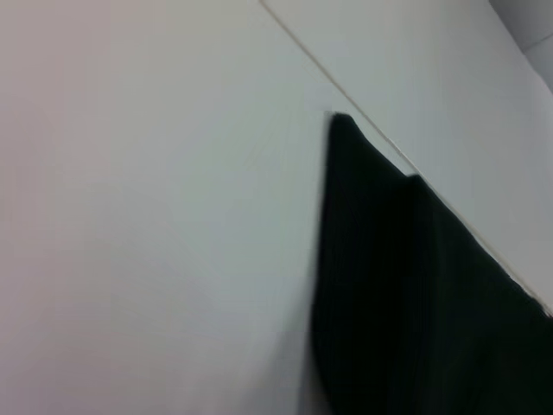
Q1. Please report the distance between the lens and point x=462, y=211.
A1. About 16.6 inches.

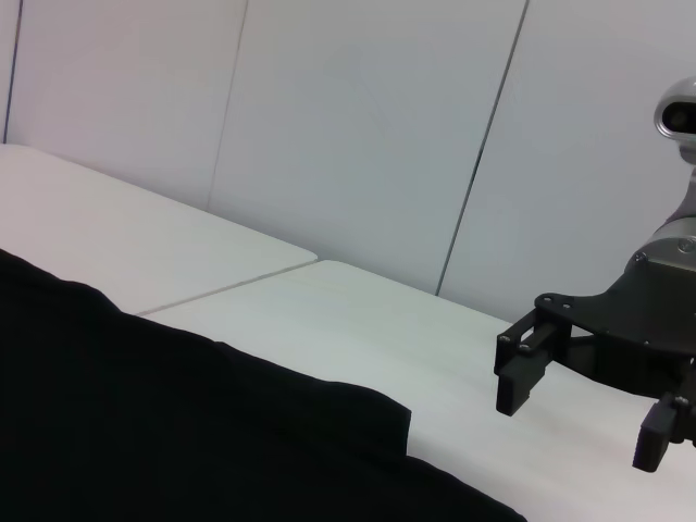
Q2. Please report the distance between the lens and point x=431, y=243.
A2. About 35.0 inches.

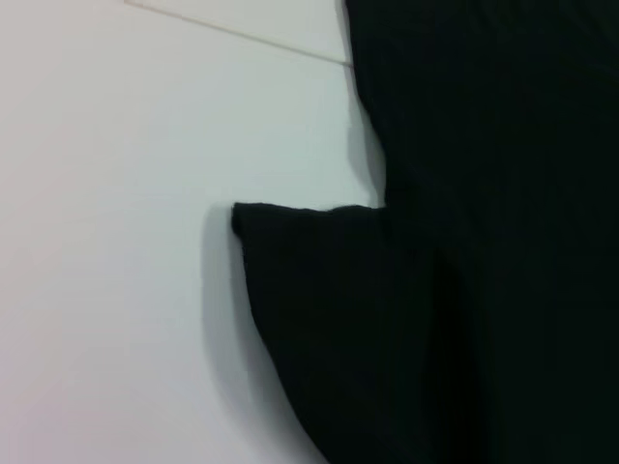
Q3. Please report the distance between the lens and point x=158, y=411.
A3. About 7.5 inches.

